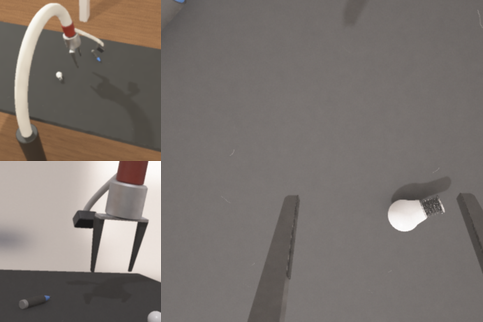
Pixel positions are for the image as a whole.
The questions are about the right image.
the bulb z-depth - 22 centimeters
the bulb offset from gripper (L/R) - right 5 centimeters
